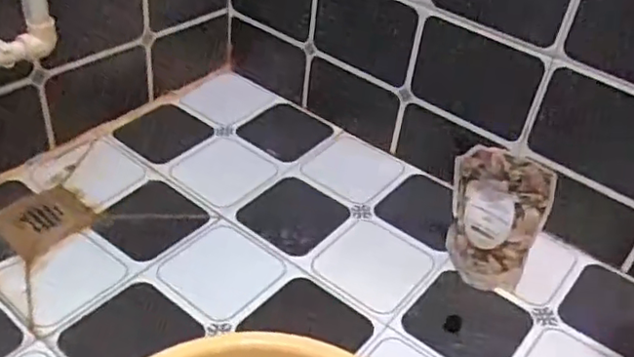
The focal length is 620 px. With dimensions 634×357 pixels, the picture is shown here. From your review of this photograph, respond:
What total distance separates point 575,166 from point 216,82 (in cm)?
64.7

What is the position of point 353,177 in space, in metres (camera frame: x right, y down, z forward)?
(0.059, -0.002, 1.000)

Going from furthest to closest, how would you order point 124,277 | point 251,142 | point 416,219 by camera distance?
point 251,142 → point 416,219 → point 124,277

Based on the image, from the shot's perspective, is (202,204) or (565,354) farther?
(202,204)

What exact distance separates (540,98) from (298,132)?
453 mm

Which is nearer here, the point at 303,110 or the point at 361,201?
the point at 361,201

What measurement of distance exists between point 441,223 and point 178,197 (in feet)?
1.321

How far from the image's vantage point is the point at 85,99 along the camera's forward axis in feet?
3.447

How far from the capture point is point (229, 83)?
3.818 feet

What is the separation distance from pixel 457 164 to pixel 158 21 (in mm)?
590

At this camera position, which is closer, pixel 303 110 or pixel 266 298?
pixel 266 298

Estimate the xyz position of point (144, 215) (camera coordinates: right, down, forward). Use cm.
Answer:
(-25.5, 5.4, 91.6)

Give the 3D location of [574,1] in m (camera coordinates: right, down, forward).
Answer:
(0.306, -0.210, 0.732)

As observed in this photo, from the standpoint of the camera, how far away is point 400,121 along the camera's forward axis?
1.015 m

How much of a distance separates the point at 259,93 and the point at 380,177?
312 mm

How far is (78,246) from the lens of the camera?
33.79 inches

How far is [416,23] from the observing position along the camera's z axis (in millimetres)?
911

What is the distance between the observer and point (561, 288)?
89.2 centimetres

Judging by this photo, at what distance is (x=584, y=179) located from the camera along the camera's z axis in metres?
0.845

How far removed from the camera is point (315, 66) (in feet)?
3.560

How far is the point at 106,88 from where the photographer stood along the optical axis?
3.488 ft

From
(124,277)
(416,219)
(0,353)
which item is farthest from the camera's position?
(416,219)

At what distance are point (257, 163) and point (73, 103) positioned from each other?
323 millimetres
